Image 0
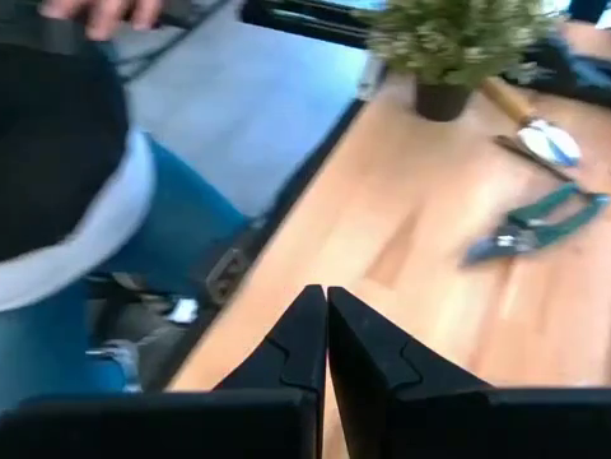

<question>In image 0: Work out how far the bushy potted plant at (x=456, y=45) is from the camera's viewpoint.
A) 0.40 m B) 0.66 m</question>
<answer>A</answer>
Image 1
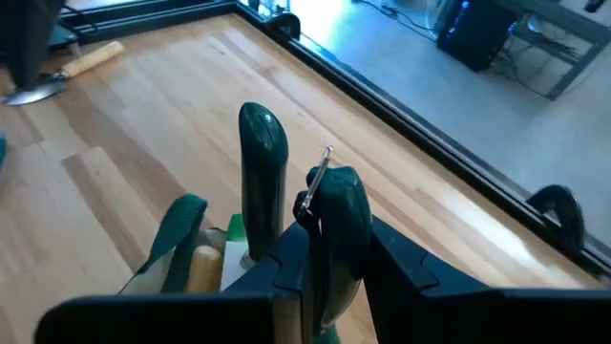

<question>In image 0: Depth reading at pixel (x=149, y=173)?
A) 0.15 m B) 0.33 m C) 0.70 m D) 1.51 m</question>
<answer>C</answer>
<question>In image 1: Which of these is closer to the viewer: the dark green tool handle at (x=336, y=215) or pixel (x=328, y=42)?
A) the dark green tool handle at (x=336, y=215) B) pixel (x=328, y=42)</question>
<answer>A</answer>
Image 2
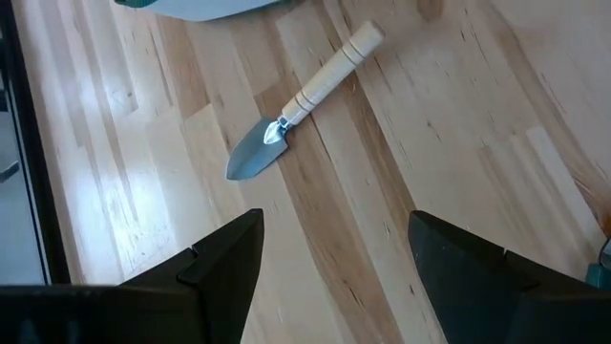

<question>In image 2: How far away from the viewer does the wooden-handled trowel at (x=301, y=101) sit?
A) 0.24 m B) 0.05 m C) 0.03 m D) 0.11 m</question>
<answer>A</answer>
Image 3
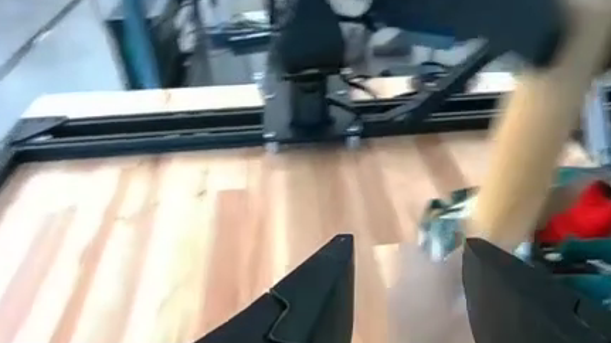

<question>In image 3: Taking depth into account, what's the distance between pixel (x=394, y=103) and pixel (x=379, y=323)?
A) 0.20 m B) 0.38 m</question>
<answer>B</answer>
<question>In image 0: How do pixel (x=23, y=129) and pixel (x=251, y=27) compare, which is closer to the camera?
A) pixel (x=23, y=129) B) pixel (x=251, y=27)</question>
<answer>A</answer>
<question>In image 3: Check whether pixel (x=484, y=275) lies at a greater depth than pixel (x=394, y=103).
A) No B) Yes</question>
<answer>A</answer>
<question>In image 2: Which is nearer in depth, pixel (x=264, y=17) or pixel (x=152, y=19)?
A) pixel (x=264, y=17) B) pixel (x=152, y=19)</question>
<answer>A</answer>
